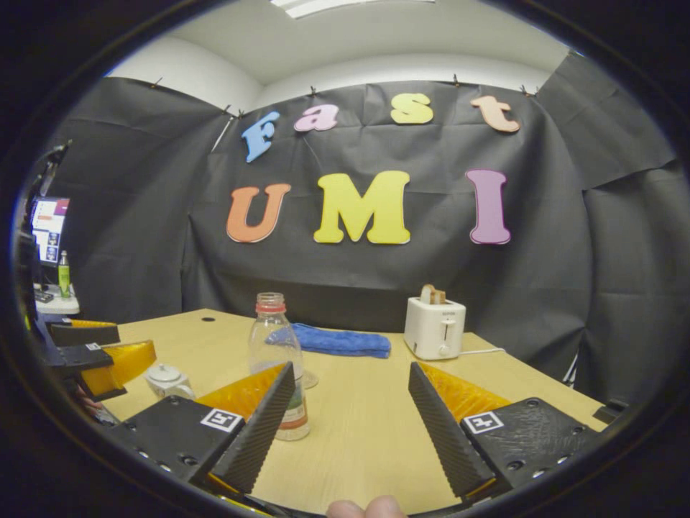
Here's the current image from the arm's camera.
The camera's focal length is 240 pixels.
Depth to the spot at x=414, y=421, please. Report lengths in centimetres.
Roughly 25.2cm.
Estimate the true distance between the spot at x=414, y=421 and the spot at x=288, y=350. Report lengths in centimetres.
They're about 23.0cm apart.
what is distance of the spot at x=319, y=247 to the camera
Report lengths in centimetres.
Close to 80.5cm.
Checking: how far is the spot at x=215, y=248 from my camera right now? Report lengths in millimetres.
It's 875mm away.
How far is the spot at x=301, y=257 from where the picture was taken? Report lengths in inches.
The camera is 31.9in from the spot at x=301, y=257.
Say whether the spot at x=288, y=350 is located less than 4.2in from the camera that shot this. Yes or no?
no
